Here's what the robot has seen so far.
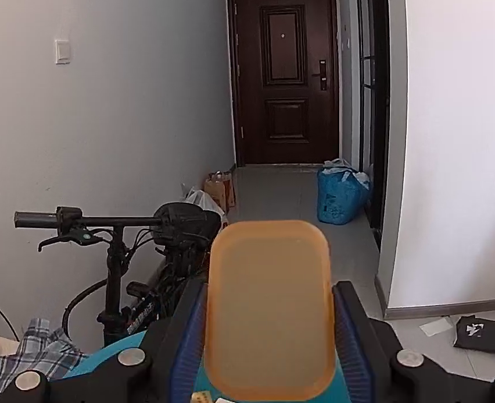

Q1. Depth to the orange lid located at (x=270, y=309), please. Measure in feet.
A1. ~0.3ft

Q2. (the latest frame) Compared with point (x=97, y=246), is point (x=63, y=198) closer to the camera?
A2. yes

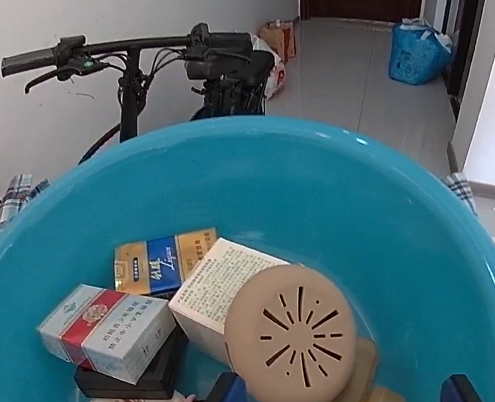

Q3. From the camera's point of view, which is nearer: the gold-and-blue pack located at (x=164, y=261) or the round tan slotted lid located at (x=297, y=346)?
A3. the round tan slotted lid

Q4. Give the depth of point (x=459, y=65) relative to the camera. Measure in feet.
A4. ~6.5ft

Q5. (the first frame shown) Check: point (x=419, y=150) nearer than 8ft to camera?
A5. yes

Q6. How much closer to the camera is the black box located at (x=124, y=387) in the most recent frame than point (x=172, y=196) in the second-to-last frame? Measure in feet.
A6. 7.0ft

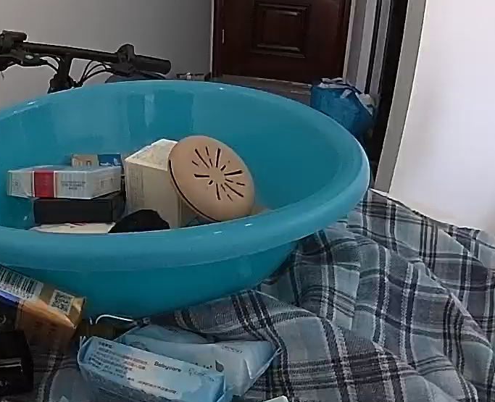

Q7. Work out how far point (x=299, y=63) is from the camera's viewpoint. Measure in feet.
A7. ~13.3ft

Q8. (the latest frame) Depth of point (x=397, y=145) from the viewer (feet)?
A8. ~5.1ft

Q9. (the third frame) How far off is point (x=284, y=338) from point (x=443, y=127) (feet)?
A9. ~4.7ft

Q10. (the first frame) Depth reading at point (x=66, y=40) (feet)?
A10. ~3.7ft

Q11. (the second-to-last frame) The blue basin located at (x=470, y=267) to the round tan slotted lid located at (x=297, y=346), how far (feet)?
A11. ~0.3ft

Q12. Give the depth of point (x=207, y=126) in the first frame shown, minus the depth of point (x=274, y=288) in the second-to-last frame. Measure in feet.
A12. 9.5ft

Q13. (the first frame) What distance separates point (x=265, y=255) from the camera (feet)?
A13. ~0.4ft

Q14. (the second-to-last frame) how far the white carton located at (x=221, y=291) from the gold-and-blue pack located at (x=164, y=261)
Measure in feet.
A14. ~0.3ft

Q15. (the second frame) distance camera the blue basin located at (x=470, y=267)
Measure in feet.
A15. ~0.5ft

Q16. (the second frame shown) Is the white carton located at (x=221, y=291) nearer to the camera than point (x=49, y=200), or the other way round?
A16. the white carton located at (x=221, y=291)

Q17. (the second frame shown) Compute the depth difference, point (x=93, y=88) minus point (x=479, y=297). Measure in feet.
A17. ~3.2ft

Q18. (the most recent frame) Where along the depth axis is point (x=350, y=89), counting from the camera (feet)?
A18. ~8.8ft

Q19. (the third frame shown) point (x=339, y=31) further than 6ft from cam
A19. yes

